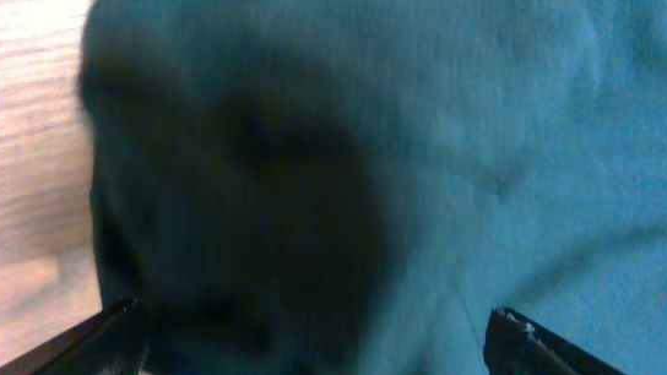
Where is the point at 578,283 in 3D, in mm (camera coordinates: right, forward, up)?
(97, 160, -38)

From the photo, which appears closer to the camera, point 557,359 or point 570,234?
point 557,359

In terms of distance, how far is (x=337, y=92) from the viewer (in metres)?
0.135

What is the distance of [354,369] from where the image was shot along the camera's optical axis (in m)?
0.144

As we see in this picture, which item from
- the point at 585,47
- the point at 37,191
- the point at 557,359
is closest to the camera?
the point at 557,359

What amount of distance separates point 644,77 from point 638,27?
1.9 cm

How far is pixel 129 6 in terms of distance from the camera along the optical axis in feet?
0.393

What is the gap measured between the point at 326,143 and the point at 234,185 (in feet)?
0.112

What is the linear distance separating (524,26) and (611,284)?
0.108 meters

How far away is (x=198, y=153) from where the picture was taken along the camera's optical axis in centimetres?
12.9

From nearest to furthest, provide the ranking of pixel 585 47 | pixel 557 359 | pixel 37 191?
pixel 557 359 → pixel 37 191 → pixel 585 47

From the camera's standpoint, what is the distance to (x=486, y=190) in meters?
0.149

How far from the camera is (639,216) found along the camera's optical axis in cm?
16.1

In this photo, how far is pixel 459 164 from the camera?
0.477 ft

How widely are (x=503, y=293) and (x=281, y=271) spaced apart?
0.085 m

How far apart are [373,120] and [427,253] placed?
0.052 meters

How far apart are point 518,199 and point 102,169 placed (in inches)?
5.74

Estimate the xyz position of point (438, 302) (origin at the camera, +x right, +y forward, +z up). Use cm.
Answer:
(3.8, 14.8, -4.2)

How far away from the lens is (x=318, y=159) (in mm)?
136

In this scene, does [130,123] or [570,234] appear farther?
[570,234]

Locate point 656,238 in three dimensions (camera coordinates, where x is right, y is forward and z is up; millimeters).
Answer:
(130, 163, -21)

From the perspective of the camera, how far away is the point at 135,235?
126 mm
